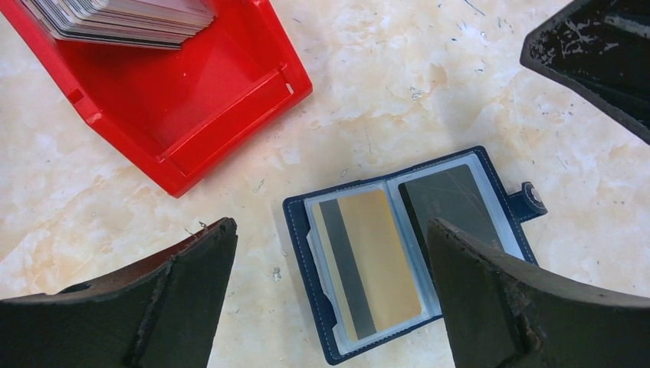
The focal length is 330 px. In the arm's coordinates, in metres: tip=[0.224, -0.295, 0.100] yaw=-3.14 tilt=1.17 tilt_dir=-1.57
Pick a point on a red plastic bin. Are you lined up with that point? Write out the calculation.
Red plastic bin: pixel (175, 105)
Going straight down, the gripper lands at: (329, 243)
Gap right in the image ≈ -0.121 m
Gap up in the image ≈ 0.108 m
Image right, in the arm's axes = (cos(yaw), sin(yaw)) = (cos(-3.14), sin(-3.14)) = (-1.000, -0.002)
Image up, in the arm's axes = (-sin(yaw), cos(yaw)) = (0.002, -1.000)
Move = gap right * image right + gap up * image up = -0.121 * (-1.000, -0.002) + 0.108 * (0.002, -1.000) = (0.121, -0.108) m
Target = tip + move = (0.224, -0.295) + (0.121, -0.108) = (0.345, -0.403) m
Distance to move = sqrt(0.121^2 + (-0.108)^2) = 0.162 m
Lined up (within 0.02 m)? 0.162 >= 0.02, so no
